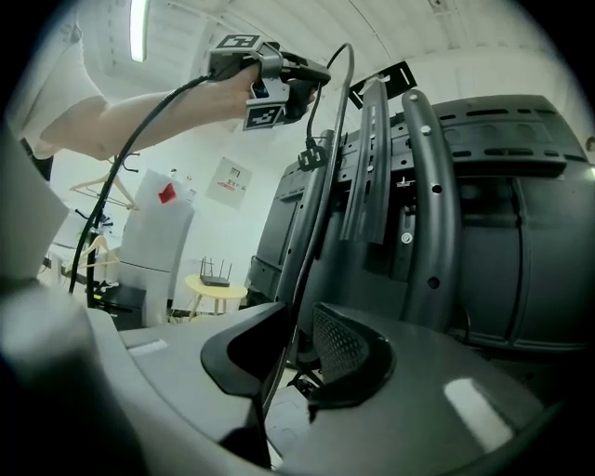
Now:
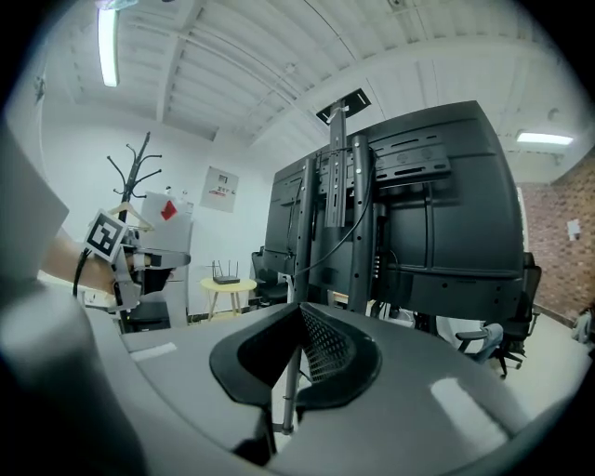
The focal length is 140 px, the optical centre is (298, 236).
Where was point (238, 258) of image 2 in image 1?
[233, 260]
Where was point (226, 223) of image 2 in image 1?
[230, 219]
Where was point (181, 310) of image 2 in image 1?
[162, 303]
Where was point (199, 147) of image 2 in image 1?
[216, 136]
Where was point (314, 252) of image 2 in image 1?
[314, 279]
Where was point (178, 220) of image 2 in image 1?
[177, 206]
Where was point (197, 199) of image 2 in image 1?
[203, 188]
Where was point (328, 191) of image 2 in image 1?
[355, 178]
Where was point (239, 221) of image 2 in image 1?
[244, 220]
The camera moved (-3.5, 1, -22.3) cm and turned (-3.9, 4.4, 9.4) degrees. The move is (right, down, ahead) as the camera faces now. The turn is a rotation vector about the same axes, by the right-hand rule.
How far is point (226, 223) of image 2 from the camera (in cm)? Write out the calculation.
In image 1: (230, 219)
Lens distortion: small
With the camera's turn undone = (230, 219) rotated by (3.9, -4.4, -9.4) degrees = (213, 221)
Shift in x = 213 - 226 = -13 px
Pixels from centre = 213 - 298 = -85 px
Depth = (focal length · move right - pixels from centre · move ahead) / shift = (140 · (-3.5) - (-85) · (-22.3)) / (-13) = (-490 - 1895.5) / (-13) = -2385.5 / (-13) = 183.5 cm
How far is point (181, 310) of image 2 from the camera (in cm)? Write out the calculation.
In image 1: (162, 303)
Lens distortion: too large to triangulate
Estimated depth ≈ 113.2 cm
